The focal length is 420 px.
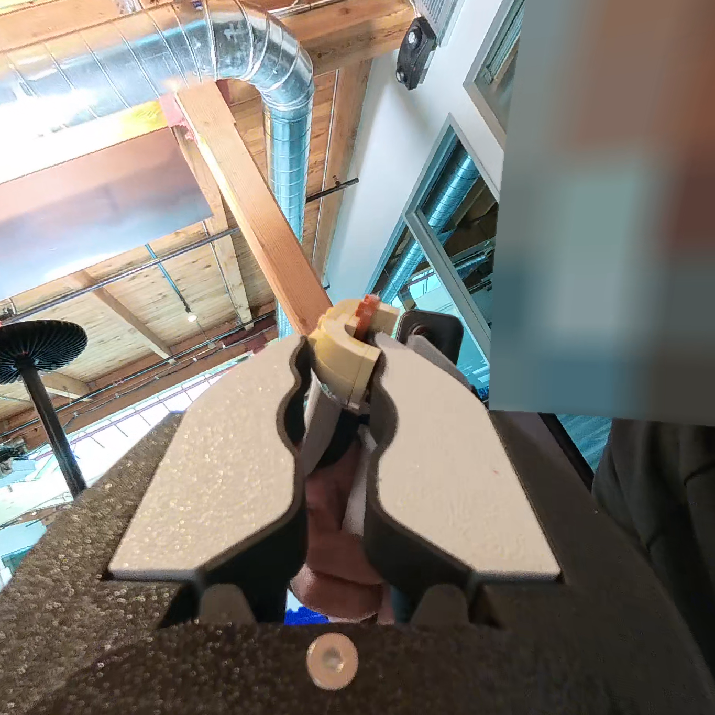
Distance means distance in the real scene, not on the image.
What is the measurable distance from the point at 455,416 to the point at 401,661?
0.05 meters

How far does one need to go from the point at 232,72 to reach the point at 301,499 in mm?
2059

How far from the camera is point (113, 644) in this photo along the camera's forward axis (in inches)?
2.01

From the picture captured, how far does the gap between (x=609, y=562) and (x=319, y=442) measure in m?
0.14

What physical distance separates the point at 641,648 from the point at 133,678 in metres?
0.06

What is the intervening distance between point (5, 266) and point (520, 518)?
7.864 ft

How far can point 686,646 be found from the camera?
5.6 cm

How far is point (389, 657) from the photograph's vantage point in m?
0.05

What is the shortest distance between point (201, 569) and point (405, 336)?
244 millimetres

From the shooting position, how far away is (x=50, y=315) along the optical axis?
13.170 ft

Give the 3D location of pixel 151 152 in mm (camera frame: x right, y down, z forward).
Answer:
(-1008, -986, 2048)

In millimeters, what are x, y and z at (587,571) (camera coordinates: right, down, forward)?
(34, 32, 63)

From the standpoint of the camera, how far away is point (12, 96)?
4.635 ft

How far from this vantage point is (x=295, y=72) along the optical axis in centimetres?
183.1

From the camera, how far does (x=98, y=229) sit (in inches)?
75.39

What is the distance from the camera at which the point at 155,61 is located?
1532 millimetres

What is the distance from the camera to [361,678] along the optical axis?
0.153ft

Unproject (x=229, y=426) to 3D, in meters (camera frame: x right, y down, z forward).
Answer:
(-0.027, 0.015, 0.087)
